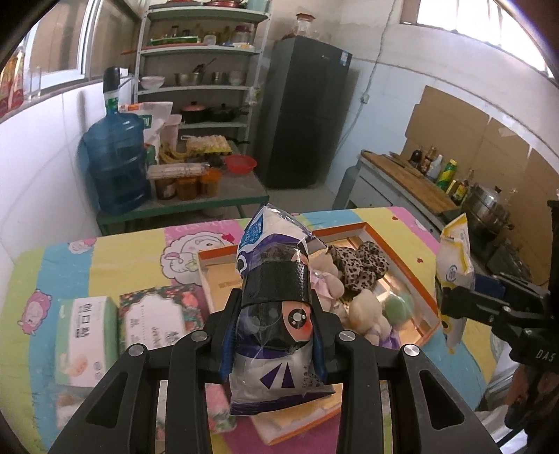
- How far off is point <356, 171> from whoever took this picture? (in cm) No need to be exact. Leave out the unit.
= 145
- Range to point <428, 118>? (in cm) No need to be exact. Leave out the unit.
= 106
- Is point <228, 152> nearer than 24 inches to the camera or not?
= Nope.
